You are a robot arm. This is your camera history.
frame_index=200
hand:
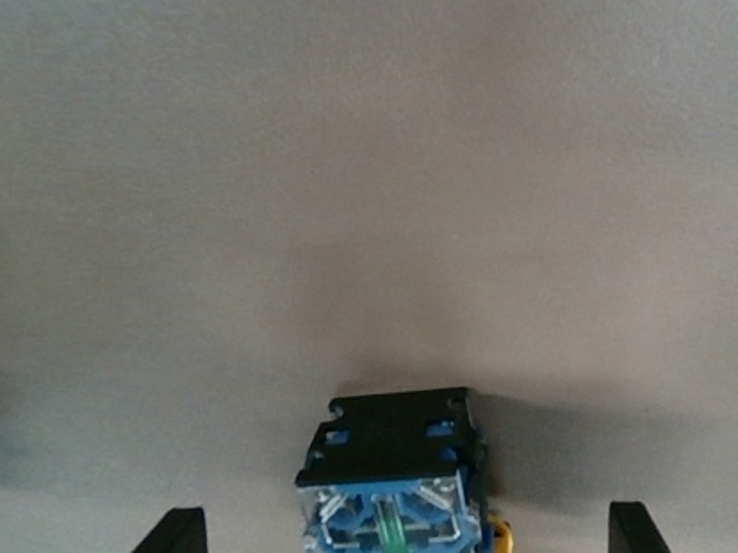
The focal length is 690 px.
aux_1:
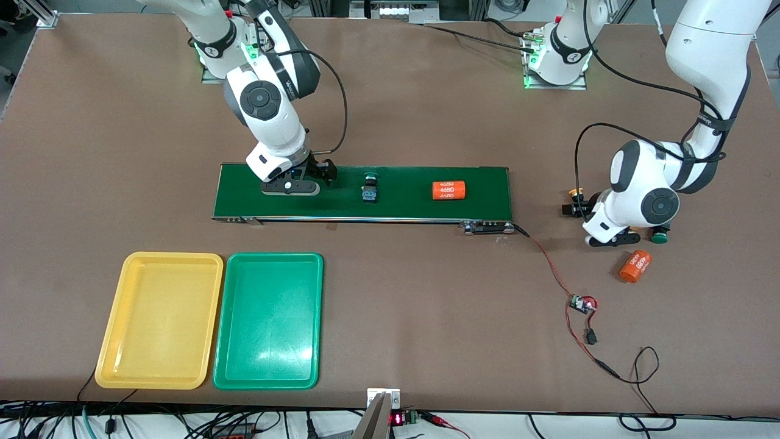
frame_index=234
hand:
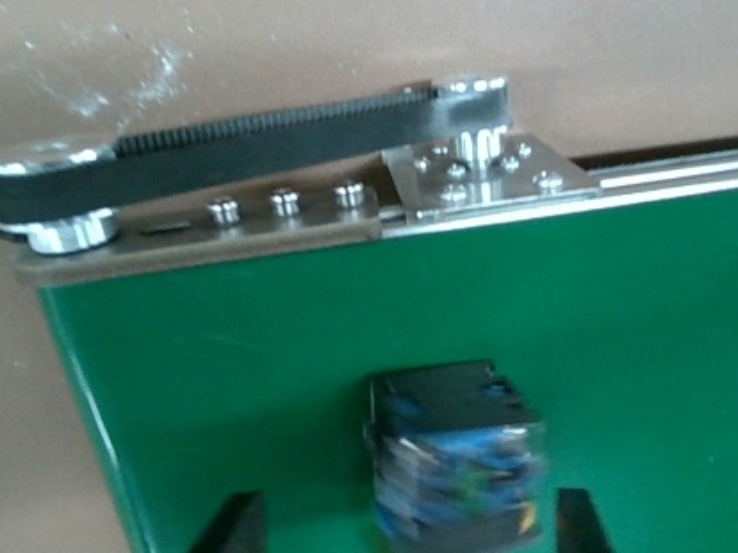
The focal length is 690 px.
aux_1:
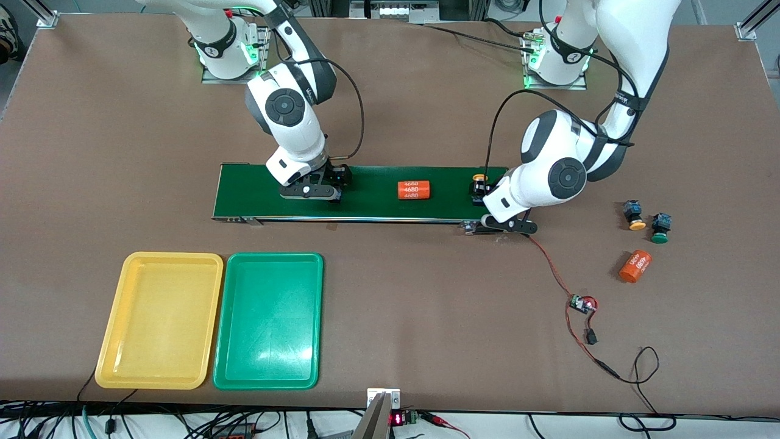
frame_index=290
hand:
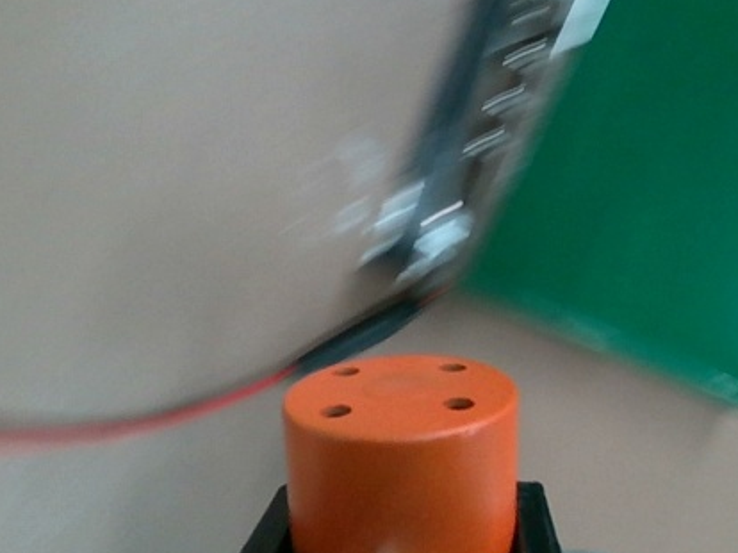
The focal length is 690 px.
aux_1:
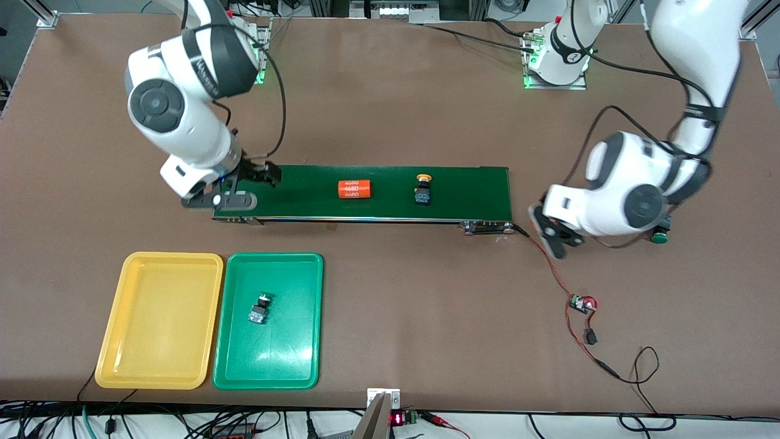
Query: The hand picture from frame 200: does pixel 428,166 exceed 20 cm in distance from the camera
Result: No
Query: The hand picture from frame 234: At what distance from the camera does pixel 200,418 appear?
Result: 17.8 cm
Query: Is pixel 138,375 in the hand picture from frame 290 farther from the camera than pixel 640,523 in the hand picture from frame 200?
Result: Yes
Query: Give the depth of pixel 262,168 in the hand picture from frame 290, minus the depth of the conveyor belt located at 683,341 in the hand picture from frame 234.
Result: 7.9 cm
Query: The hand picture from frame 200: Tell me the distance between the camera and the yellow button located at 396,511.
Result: 13.8 cm
